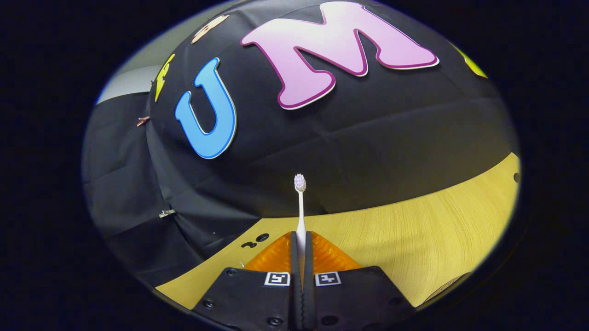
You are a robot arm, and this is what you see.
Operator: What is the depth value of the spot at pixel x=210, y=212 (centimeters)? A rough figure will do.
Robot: Around 60 cm
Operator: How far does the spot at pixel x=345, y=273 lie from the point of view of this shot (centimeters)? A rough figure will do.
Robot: Around 6 cm
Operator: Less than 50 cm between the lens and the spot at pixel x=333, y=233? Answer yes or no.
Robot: Yes
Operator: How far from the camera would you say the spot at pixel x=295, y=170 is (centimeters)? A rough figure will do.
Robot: Around 36 cm
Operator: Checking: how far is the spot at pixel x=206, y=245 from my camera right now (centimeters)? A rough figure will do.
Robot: Around 64 cm
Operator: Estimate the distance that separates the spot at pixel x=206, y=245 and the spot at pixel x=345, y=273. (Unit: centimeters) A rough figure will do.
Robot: Around 91 cm
